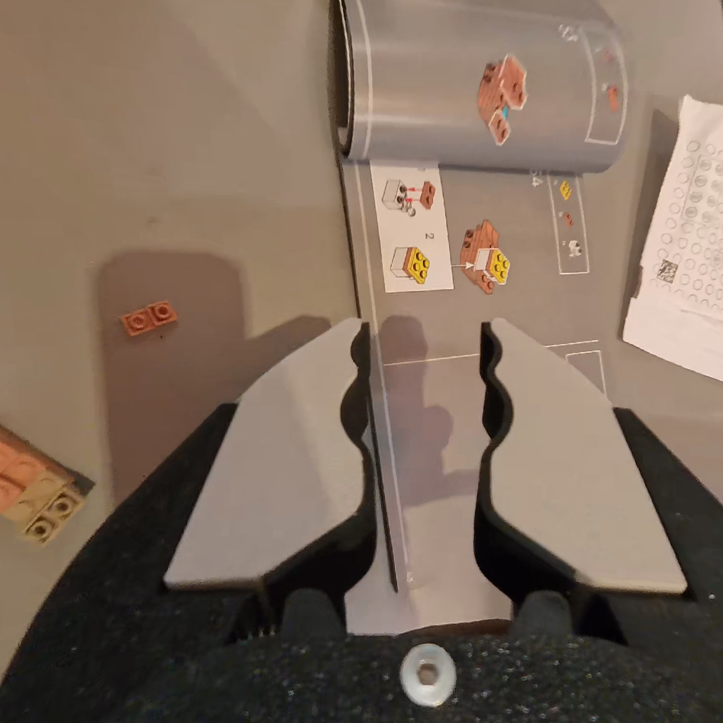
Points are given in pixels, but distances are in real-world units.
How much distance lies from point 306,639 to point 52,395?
15.4 centimetres

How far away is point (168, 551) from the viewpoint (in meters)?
0.070

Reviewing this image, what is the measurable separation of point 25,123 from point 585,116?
0.699ft

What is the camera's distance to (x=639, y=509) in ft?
0.221

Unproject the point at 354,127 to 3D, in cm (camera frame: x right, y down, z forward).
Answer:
(-0.1, -8.8, 17.4)

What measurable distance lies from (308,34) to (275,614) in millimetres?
223

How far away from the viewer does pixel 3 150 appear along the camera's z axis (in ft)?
0.576

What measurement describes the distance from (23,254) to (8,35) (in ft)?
0.254

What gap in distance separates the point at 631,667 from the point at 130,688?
0.056 m

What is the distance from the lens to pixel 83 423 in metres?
0.174

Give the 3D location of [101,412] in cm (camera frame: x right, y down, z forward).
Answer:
(-8.7, 1.8, 17.5)

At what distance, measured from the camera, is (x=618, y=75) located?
186 mm

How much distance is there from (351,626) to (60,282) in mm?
166

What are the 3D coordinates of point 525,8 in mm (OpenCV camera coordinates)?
(76, -159, 196)

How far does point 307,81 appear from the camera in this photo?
20.1 centimetres

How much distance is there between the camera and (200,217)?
0.187 meters

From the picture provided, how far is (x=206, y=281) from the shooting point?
0.610 feet

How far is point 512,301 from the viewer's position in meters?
0.210
